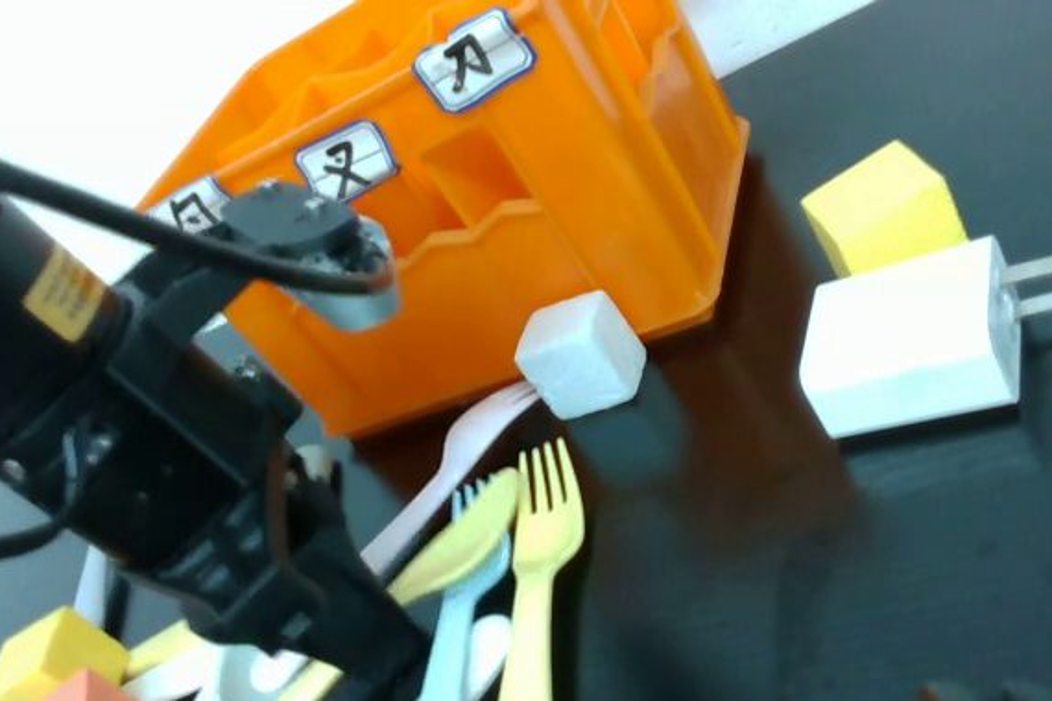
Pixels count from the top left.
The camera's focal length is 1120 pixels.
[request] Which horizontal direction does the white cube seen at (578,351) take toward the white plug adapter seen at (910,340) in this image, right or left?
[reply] right
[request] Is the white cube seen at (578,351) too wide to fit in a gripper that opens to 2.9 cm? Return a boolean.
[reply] true
